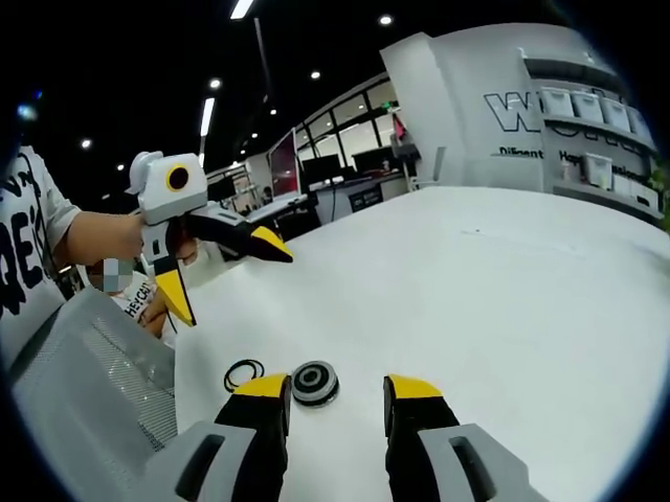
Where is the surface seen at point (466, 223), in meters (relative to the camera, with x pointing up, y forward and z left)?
(0.105, 0.461, -0.308)

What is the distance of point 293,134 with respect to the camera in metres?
0.627

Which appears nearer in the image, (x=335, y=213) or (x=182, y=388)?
(x=182, y=388)

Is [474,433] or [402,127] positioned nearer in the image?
[474,433]

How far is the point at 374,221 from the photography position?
0.650 m

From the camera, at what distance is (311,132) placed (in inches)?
173.39

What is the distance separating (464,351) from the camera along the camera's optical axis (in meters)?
0.170

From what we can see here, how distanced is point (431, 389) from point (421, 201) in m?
0.800

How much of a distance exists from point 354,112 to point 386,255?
416.3 cm

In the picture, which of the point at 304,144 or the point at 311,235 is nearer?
the point at 311,235

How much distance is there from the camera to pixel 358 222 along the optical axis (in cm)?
68.6

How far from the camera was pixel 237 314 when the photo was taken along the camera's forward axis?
0.341 metres

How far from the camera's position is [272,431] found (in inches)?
2.30

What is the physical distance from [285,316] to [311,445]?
19.6cm

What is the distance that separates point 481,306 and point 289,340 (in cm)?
23.2

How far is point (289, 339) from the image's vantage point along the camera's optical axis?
10.05 inches

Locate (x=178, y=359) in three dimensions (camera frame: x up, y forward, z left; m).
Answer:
(-0.142, 0.252, 0.245)

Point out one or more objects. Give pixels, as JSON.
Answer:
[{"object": "rings", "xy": [244, 373]}]
